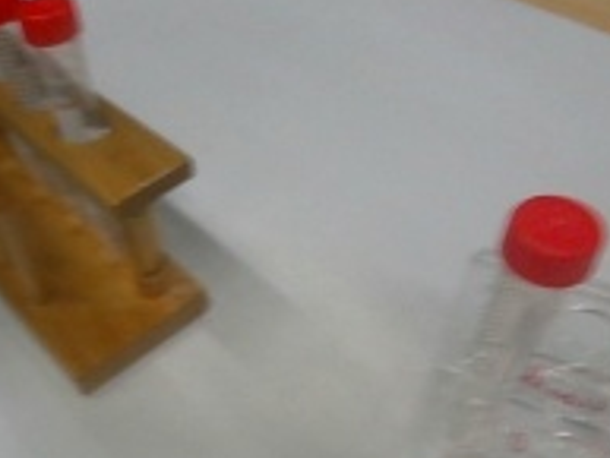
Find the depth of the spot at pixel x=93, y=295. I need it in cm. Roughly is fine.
29
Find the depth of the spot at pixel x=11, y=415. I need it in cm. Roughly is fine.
26
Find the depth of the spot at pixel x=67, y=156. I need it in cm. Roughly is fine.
24
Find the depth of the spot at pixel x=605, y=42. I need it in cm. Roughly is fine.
47
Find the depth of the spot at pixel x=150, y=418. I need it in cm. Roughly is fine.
26
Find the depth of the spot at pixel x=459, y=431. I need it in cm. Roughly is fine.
19
